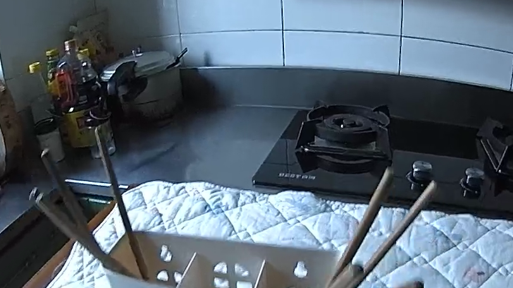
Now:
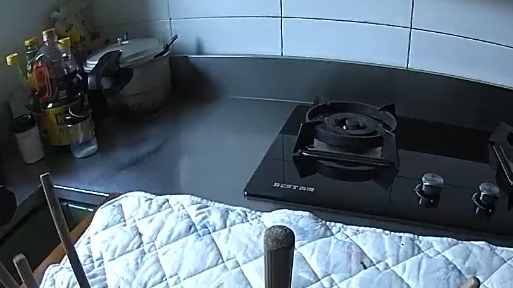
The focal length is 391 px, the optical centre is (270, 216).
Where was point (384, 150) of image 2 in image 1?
[378, 143]
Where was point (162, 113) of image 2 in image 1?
[174, 119]
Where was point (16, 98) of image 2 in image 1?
[38, 103]
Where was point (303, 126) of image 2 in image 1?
[304, 125]
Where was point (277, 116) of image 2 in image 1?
[280, 121]
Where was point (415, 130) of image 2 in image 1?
[407, 130]
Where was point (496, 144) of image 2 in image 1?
[483, 138]
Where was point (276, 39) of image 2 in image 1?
[278, 50]
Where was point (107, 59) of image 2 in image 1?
[123, 69]
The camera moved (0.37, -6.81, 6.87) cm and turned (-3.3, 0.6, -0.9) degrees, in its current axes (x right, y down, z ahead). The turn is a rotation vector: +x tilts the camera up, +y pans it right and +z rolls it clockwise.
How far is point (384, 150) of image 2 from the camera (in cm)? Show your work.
In image 1: (378, 143)
Lens distortion: too large to triangulate
Estimated depth ≈ 72.8 cm
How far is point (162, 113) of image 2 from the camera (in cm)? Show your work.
In image 1: (174, 119)
Lens distortion: too large to triangulate
Estimated depth ≈ 98.0 cm
